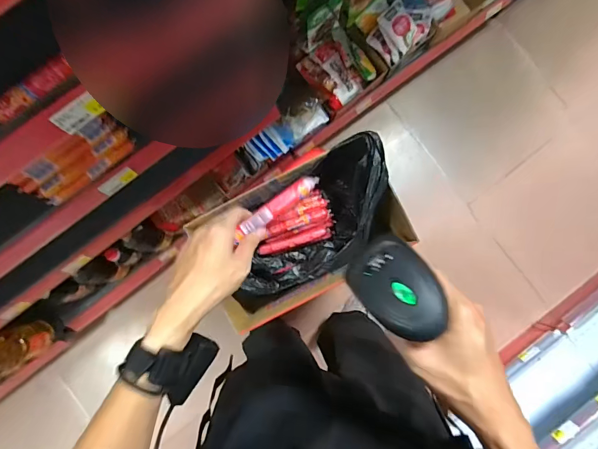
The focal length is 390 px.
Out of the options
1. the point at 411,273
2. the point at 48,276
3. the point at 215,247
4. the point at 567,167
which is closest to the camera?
the point at 411,273

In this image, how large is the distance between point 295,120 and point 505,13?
0.87 meters

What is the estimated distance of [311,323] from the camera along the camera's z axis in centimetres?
127.8

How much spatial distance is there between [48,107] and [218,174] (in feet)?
2.46

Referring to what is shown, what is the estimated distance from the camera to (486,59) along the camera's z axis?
1.31m

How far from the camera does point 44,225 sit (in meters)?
0.62

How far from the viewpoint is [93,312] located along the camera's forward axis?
3.878 ft

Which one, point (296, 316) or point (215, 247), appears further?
point (296, 316)

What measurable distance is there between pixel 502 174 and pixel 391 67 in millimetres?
551

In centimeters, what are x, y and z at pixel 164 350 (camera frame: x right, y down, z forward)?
(-12.7, 11.9, 36.2)

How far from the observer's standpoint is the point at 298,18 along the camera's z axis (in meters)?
0.92

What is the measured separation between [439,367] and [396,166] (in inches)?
45.54

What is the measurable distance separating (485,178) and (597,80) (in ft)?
2.00

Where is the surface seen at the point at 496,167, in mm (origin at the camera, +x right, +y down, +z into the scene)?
(674, -194, 1315)

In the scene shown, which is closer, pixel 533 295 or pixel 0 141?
pixel 0 141

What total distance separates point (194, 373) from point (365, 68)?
965 millimetres

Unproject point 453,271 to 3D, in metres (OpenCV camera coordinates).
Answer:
(0.563, 0.171, 1.403)

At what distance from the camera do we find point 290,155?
1184 millimetres

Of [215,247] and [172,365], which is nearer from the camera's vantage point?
[172,365]

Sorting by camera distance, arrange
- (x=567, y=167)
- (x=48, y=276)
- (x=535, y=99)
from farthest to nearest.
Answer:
(x=567, y=167)
(x=535, y=99)
(x=48, y=276)

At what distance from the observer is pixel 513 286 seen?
1365 mm

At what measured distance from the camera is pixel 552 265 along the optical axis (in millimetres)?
1513

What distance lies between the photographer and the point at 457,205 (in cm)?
136.3
